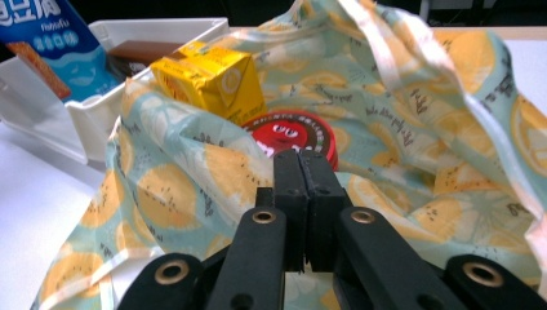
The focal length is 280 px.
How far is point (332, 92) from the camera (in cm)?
24.2
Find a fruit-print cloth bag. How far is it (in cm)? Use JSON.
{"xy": [320, 54], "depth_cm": 22.1}
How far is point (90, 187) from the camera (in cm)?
27.6
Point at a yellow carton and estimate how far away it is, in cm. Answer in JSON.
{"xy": [205, 75], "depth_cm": 15.9}
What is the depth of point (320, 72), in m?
0.233
